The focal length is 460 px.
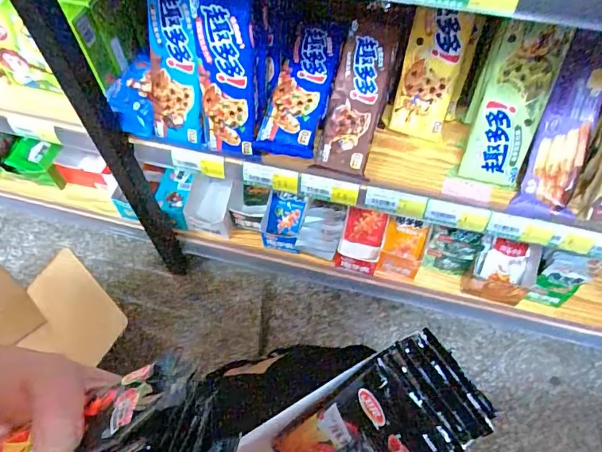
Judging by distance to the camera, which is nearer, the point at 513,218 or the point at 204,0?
the point at 204,0

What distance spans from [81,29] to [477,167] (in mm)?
544

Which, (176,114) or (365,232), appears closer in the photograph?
(176,114)

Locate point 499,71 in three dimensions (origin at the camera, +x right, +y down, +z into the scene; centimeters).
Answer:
(23.2, -18.1, 53.3)

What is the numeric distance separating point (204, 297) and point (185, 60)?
528 mm

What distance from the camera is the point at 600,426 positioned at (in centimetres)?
80.4

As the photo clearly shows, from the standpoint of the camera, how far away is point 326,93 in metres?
0.592

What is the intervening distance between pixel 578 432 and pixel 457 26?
71.4 cm

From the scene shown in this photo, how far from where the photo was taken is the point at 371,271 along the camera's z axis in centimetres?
81.9

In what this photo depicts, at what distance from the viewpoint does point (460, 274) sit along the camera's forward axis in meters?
0.804

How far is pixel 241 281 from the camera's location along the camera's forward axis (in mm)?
939

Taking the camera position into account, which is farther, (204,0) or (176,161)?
(176,161)

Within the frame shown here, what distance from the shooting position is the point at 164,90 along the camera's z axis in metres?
0.584

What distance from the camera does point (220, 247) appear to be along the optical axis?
34.13 inches

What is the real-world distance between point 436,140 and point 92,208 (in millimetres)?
666

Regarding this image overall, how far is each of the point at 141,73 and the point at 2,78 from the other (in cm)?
23.5

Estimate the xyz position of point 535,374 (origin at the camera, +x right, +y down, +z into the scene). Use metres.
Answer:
(0.436, 0.276, 0.847)

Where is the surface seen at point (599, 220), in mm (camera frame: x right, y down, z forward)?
(366, -6, 560)

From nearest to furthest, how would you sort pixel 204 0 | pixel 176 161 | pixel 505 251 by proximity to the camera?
pixel 204 0, pixel 176 161, pixel 505 251

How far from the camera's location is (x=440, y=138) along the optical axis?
627mm

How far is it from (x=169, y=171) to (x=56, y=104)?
232 mm

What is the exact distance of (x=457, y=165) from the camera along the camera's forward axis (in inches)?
23.78

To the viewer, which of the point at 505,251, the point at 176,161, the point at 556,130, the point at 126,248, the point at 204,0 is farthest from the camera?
the point at 126,248
